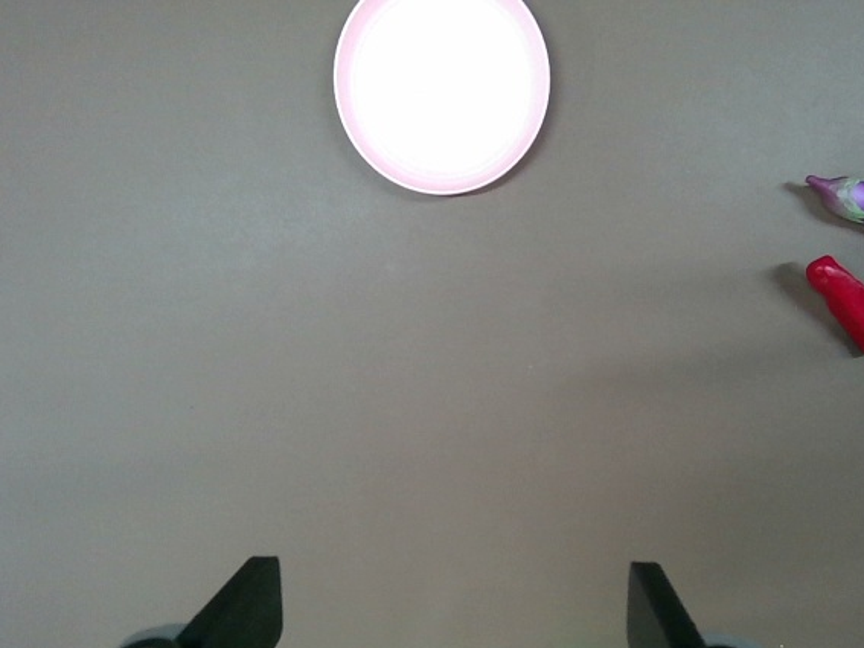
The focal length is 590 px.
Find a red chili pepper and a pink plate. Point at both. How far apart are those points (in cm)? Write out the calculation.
Red chili pepper: at (861, 313), depth ≈ 56.5 cm
Pink plate: at (442, 80), depth ≈ 55.4 cm
Offset across the image ≈ 45.8 cm
Depth offset = 56.5 - 55.4 = 1.1 cm
Distance = √(offset across the image² + depth offset²) = √(45.8² + 1.1²) = 45.8 cm
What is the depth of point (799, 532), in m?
0.66
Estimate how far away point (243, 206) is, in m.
0.59
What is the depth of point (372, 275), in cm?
60.4
